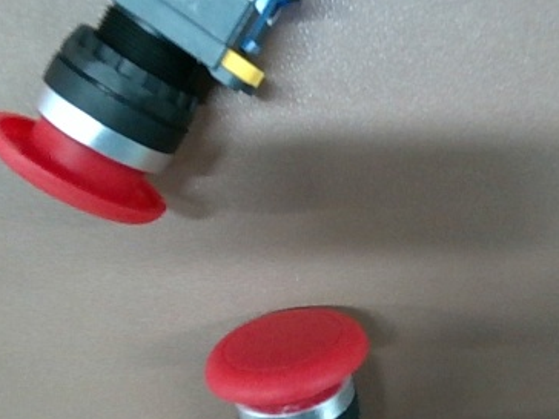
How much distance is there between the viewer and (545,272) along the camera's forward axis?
14.7 cm

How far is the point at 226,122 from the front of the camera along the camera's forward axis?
0.495ft

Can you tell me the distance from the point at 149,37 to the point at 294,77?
3.6 cm

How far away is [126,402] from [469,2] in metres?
0.14

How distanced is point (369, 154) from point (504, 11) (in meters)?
0.04

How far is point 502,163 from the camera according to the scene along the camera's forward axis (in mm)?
144

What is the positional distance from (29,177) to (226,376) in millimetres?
59

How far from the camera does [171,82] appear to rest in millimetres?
129

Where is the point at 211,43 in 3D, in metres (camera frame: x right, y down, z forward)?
(-0.013, -0.032, 0.121)

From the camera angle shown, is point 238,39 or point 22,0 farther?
point 22,0

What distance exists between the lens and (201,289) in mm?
159

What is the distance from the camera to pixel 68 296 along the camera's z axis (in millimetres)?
164

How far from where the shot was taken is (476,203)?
14.6 centimetres

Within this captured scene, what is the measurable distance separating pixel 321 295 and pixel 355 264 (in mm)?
12

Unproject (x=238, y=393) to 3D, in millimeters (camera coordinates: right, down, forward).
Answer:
(-9, 42, 133)

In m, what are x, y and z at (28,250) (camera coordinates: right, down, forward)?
(-0.065, 0.011, 0.163)

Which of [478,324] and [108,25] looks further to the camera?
[478,324]

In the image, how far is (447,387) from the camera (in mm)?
156

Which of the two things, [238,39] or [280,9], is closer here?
[238,39]

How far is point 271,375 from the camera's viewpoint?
13.2 cm

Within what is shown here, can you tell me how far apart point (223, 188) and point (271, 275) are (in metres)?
0.03
